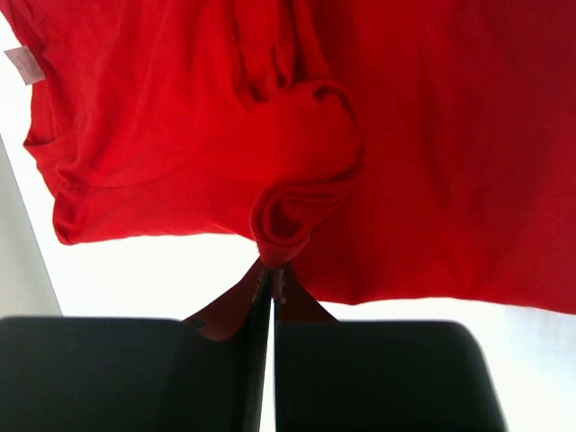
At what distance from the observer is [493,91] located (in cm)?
14.8

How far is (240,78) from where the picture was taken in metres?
0.194

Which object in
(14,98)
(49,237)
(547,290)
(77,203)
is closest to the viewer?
(547,290)

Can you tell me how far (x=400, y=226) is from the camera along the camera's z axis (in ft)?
0.580

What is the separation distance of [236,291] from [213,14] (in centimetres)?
16.2

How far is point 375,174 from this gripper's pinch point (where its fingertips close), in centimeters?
6.8

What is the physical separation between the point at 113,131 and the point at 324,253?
0.594 ft

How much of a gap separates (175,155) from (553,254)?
211mm

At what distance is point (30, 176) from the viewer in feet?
1.202

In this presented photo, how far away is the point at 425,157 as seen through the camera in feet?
0.547

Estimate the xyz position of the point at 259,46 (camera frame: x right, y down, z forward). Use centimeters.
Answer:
(-1.5, -9.2, 18.7)

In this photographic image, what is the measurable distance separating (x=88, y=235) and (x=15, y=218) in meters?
0.191

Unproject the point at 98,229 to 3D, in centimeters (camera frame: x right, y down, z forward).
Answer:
(-15.1, 0.8, 28.0)

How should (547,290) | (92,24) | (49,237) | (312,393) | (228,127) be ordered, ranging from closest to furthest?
1. (312,393)
2. (547,290)
3. (228,127)
4. (92,24)
5. (49,237)

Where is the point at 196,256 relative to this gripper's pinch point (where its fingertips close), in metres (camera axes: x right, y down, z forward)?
(-0.066, 0.013, 0.129)

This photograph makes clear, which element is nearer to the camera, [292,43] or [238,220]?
[292,43]

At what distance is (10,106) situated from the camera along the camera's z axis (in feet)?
1.128

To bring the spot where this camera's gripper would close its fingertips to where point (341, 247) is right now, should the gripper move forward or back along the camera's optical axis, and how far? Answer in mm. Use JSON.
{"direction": "forward", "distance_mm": 38}

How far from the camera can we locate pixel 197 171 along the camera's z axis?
223 mm

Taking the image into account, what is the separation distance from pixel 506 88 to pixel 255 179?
12.8cm

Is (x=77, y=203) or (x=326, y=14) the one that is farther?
(x=77, y=203)

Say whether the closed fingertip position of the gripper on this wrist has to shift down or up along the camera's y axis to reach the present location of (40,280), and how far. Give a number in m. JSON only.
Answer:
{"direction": "down", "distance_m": 0.058}

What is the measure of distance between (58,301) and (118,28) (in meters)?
0.340

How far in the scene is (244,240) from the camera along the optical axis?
9.78 inches

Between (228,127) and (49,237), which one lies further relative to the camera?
(49,237)

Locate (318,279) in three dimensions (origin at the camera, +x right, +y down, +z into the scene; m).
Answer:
(0.016, 0.032, 0.191)

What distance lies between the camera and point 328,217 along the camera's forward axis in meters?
0.184
